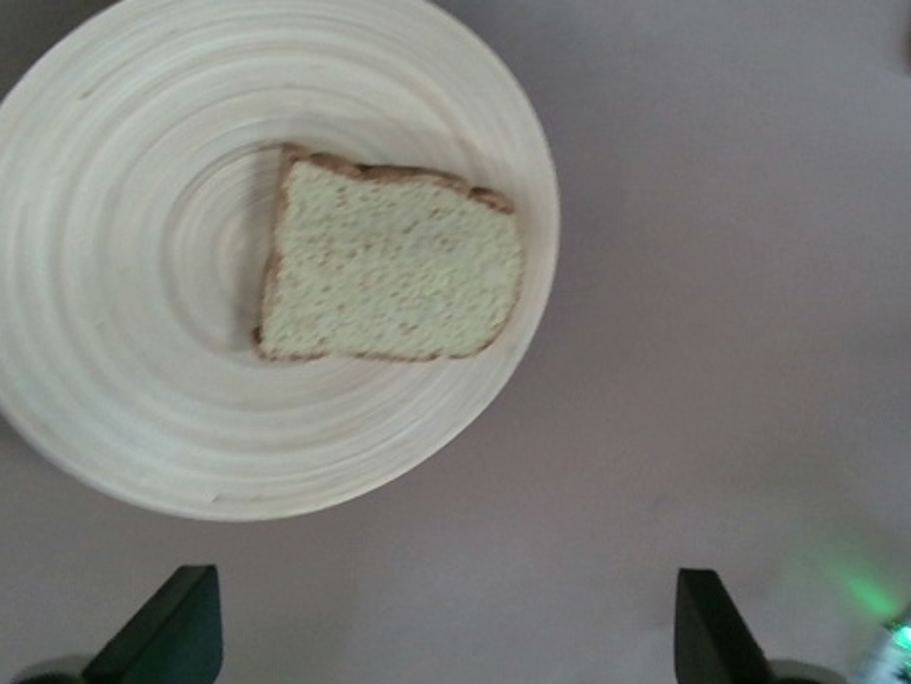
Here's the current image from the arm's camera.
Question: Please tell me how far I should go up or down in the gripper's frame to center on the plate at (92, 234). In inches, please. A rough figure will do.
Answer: Shift 3 inches up.

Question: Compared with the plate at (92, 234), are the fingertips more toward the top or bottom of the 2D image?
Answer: The fingertips are nearer the bottom of the 2D image than the plate at (92, 234).

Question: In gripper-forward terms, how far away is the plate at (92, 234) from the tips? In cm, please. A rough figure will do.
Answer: 21 centimeters from the fingertips.

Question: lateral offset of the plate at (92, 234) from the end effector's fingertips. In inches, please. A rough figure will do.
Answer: It comes to 7 inches left.

